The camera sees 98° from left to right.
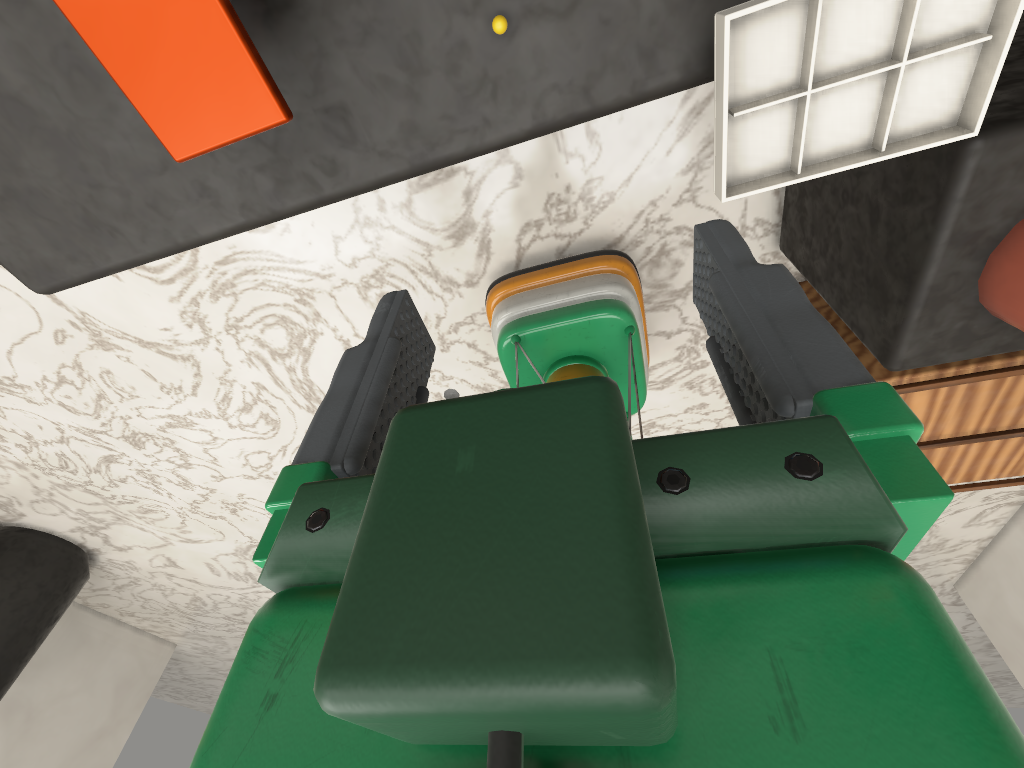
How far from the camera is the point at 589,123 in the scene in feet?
3.55

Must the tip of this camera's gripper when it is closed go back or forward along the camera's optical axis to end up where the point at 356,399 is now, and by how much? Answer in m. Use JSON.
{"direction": "back", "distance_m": 0.037}

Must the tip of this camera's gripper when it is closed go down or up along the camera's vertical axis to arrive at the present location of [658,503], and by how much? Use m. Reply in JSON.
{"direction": "down", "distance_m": 0.049}

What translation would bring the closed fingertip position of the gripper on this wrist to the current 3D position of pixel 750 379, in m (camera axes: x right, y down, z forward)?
(0.043, 0.031, -0.051)

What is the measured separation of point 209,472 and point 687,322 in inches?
88.49

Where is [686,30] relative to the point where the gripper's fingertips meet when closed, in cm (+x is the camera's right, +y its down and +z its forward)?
(13.6, -27.1, 22.5)

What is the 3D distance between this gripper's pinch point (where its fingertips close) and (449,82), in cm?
36.4

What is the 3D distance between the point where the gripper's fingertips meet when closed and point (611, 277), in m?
1.07

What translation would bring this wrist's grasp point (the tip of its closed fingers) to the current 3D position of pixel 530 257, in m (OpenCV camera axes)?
(0.042, -0.347, 1.172)

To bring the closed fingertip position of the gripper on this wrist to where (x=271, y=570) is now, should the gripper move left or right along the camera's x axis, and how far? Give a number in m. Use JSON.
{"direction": "left", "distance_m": 0.053}

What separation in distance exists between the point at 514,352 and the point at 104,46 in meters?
0.94

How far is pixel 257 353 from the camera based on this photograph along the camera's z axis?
162.1 cm

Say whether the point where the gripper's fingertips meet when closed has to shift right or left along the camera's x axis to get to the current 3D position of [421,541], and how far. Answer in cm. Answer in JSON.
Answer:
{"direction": "left", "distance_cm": 2.2}

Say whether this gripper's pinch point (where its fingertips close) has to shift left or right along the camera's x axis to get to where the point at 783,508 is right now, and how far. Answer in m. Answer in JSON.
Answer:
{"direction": "right", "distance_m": 0.024}

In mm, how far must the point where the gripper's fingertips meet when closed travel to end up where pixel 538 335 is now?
1003

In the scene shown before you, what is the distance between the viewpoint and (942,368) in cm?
100.2

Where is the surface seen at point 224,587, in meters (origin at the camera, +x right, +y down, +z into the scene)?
(-2.012, 1.424, 3.105)

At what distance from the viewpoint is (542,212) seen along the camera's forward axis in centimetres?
123.3

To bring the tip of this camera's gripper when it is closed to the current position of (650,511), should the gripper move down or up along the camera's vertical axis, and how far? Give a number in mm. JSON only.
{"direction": "down", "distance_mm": 50}

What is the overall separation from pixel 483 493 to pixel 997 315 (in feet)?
3.61
